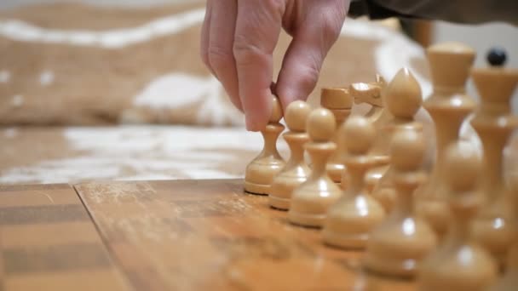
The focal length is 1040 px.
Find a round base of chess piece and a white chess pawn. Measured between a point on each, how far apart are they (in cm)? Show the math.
Round base of chess piece: at (399, 246), depth ≈ 34.8 cm
White chess pawn: at (402, 219), depth ≈ 35.7 cm
Difference across the image ≈ 0.9 cm
Depth difference = 35.7 - 34.8 = 0.9 cm
Distance = sqrt(difference across the image^2 + depth difference^2) = sqrt(0.9^2 + 0.9^2) = 1.3 cm
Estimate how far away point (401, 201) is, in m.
0.360
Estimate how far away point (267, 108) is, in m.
0.502
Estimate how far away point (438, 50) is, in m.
0.377
